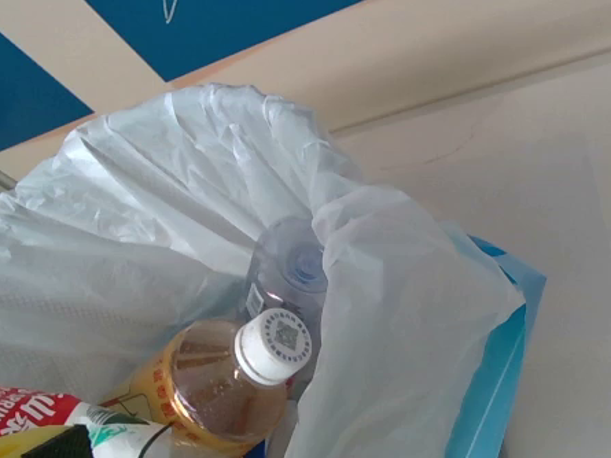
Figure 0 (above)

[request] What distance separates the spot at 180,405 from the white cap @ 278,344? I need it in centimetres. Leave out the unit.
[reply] 5.3
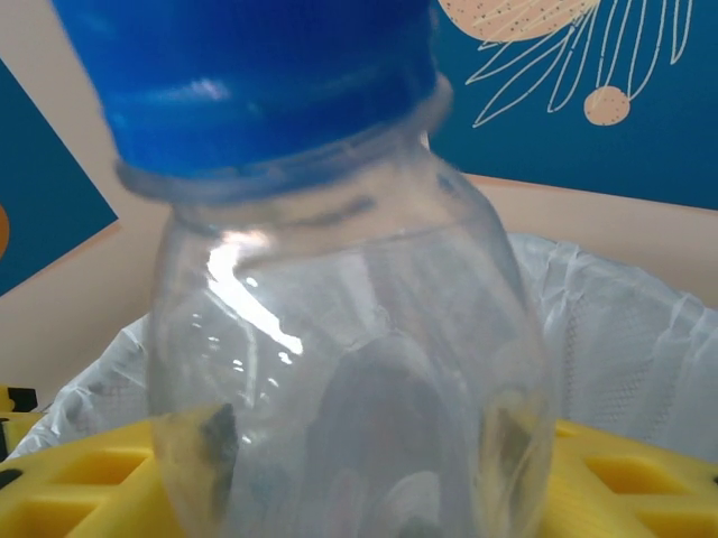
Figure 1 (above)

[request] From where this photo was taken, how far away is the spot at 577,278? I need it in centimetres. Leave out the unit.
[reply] 16.5
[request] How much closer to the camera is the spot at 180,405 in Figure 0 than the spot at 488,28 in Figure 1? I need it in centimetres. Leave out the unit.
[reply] 15.4
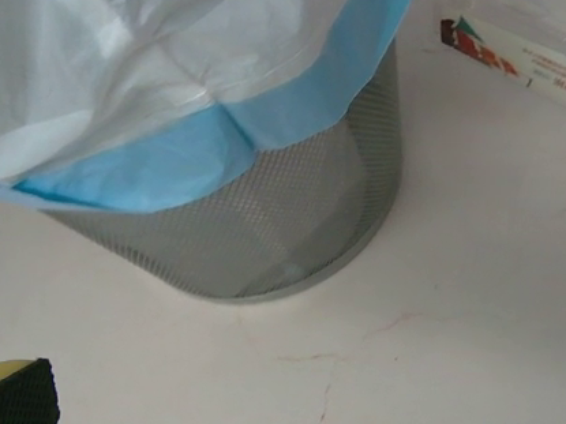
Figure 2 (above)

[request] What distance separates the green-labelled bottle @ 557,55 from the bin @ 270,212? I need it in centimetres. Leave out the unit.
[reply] 20.7
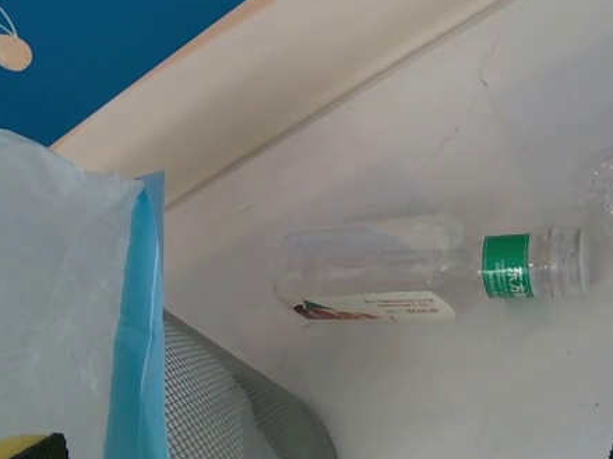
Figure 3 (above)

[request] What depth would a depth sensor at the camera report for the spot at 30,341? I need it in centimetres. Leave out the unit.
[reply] 17.1
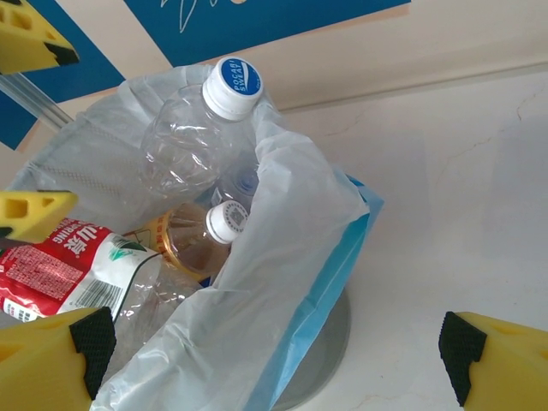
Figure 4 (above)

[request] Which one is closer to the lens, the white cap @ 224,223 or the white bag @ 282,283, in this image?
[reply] white bag
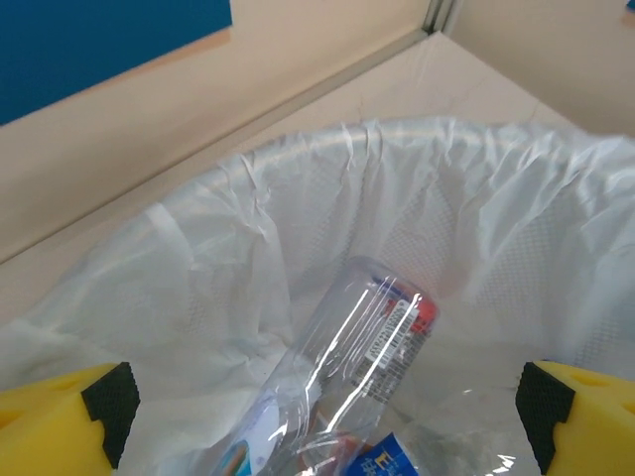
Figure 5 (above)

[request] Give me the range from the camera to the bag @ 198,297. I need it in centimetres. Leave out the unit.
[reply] 14.1
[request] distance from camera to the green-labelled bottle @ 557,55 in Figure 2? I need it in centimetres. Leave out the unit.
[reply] 31.3
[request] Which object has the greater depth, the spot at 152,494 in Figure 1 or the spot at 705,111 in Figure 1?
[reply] spot at 705,111 in Figure 1
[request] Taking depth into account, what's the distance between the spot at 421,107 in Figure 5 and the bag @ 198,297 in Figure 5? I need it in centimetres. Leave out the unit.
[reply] 49.4
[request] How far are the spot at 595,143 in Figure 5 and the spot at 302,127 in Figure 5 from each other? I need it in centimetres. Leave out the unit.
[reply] 40.7
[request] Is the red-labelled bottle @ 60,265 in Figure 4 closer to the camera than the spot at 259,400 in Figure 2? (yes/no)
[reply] yes
